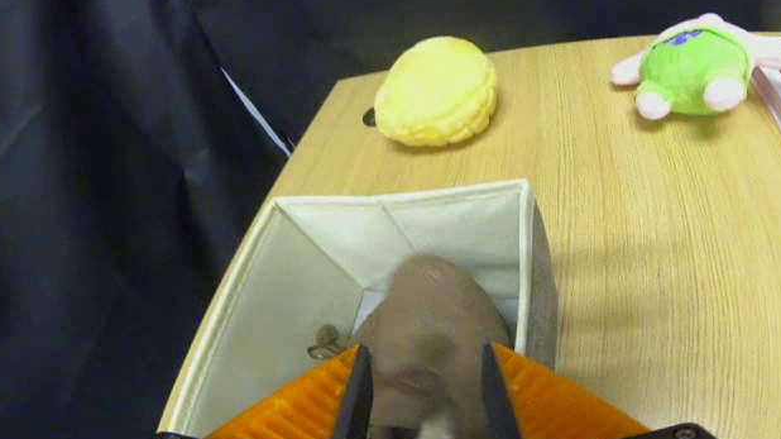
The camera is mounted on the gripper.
Input: If the green plush toy located at (693, 68) is pushed straight away from the yellow plush bun-shaped toy located at (437, 91), which way does the green plush toy located at (693, 68) slide in the image, right or left?
Output: right
Input: Which side of the yellow plush bun-shaped toy located at (437, 91), right or left from the camera's view, is nearer to the green plush toy located at (693, 68) for a hand to reach in?
Output: right
Input: Which way should the storage box located at (262, 304) slide to get farther from the centre of the photo, left or right?
Output: left
Input: If a grasp were aimed at the exact centre of this view, on which side of the gripper would the storage box located at (262, 304) be, right or left?
Output: left
